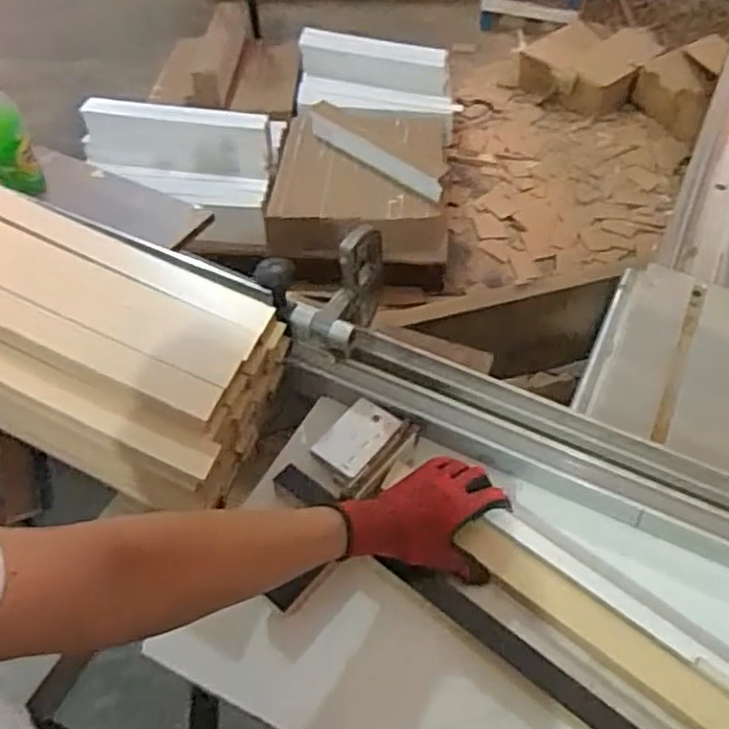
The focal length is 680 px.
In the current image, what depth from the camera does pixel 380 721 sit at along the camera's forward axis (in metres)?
0.633

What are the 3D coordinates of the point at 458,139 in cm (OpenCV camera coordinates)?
(36.9, -87.4, 258.1)

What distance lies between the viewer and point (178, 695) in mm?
1431

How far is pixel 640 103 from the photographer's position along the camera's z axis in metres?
2.525

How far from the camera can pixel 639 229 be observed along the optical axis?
7.318 feet

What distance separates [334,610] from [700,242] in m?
0.931

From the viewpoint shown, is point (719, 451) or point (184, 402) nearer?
point (184, 402)

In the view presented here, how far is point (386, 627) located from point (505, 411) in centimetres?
26.6

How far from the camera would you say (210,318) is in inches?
30.20

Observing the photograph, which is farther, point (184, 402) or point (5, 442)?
point (5, 442)

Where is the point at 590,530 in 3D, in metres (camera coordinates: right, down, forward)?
(0.254, 0.185, 0.746)

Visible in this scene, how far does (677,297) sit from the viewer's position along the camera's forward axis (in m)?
0.970

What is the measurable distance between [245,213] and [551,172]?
46.91 inches

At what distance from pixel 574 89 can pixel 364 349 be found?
2281 millimetres

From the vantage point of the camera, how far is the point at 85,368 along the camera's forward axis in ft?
2.428

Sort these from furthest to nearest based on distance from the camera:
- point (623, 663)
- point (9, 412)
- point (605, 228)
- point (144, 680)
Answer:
point (605, 228) → point (144, 680) → point (9, 412) → point (623, 663)

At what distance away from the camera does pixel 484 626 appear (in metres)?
0.652

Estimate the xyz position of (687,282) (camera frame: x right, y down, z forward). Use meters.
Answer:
(0.488, -0.125, 0.979)

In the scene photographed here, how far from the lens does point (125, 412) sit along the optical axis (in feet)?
2.348

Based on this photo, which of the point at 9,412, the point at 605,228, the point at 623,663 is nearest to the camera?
the point at 623,663

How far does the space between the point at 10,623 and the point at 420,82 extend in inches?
91.45

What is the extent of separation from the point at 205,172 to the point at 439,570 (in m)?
1.799
